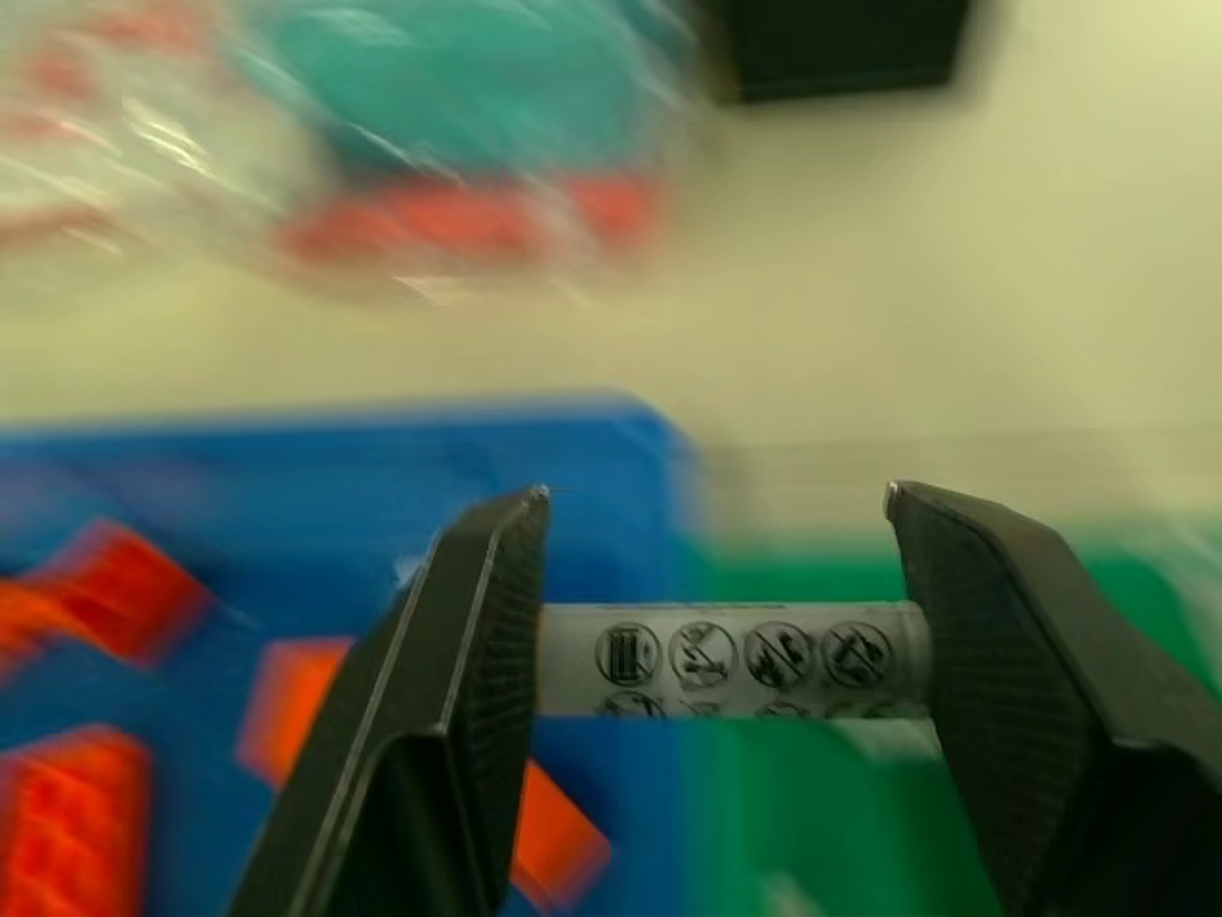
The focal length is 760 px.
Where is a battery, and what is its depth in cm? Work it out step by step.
Location: (737, 656)
Edges: (733, 604), (733, 717)
Size in pixels = 717 - 604 = 113 px
Actual size: about 1.3 cm
Distance from the camera = focal length * actual size / size in pixels = 760 * 1.3 / 113 = 8.7 cm
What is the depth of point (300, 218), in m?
0.296
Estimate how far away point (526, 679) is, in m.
0.083
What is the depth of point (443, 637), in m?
0.065
